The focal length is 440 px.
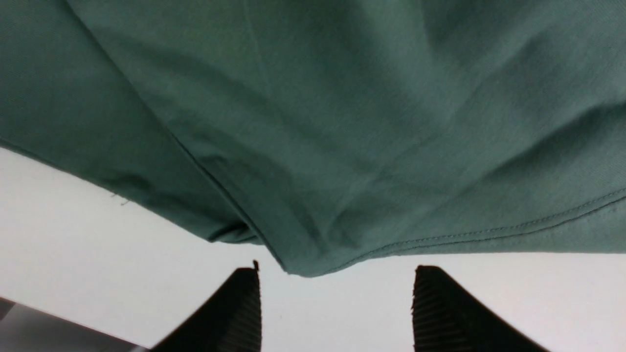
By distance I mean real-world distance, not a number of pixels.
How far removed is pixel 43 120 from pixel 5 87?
17 mm

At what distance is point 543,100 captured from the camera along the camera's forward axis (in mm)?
169

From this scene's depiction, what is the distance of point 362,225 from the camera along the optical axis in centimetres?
18.6

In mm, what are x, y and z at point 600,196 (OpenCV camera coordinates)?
(114, 5, 183)

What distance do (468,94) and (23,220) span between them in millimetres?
196

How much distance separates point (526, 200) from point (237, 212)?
0.12 m

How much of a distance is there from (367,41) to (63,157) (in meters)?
0.13

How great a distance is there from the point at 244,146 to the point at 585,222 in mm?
146

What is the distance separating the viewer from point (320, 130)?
173mm

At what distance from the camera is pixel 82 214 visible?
0.642ft

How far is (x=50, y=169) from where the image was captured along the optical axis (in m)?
0.19

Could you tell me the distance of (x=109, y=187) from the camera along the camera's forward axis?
18.4 cm

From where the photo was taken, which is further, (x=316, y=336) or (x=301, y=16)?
(x=316, y=336)

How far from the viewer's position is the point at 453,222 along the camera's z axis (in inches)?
7.41

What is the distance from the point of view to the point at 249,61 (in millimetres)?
164

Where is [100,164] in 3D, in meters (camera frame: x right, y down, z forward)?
(-0.090, -0.008, 0.181)

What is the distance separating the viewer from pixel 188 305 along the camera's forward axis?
215 millimetres

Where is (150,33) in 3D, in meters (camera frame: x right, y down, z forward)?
(-0.062, -0.054, 0.160)

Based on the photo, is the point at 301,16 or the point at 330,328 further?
the point at 330,328

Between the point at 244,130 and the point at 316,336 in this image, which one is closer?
the point at 244,130

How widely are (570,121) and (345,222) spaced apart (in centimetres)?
9.6
